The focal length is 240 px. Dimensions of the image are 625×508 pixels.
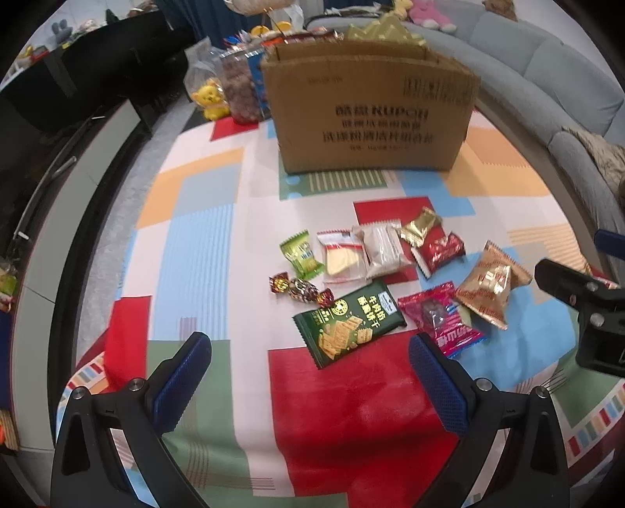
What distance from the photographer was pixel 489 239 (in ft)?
0.738

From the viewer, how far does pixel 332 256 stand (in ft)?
0.741

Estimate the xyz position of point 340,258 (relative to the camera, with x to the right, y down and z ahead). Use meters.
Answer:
(0.029, -0.006, 0.224)

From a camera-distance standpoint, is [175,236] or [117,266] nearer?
[175,236]

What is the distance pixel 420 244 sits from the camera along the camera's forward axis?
0.224 m

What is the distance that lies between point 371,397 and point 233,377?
0.123 meters

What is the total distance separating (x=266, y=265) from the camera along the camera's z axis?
0.792ft

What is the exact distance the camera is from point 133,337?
0.220 m

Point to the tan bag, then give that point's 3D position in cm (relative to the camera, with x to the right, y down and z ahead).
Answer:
(490, 283), at (16.5, 1.6, 17.3)

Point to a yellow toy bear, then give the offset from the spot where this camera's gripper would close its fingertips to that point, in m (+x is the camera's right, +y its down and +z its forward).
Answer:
(209, 98), offset (-0.201, -0.371, 0.235)

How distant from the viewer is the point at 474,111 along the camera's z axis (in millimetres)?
359

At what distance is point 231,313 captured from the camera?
0.223 metres

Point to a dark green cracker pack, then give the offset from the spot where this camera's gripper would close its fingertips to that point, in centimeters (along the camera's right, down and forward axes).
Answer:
(348,326), offset (3.2, 1.6, 6.5)

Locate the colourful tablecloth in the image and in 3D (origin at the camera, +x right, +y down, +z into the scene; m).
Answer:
[195,242], at (-0.138, -0.028, 0.267)

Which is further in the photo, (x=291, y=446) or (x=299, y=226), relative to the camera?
(x=299, y=226)

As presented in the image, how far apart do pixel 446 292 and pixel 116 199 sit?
153.5cm

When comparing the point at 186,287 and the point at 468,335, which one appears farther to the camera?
the point at 186,287

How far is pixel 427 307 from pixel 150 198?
0.417 meters

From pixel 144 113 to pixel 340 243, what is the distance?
1868mm

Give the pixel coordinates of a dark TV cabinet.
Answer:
(73, 172)

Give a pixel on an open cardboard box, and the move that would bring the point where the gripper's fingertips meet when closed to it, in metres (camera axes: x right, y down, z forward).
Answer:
(371, 113), offset (0.065, -0.192, 0.077)

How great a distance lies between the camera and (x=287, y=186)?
288 millimetres

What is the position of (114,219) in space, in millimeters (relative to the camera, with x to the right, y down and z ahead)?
(-1021, -240, 931)
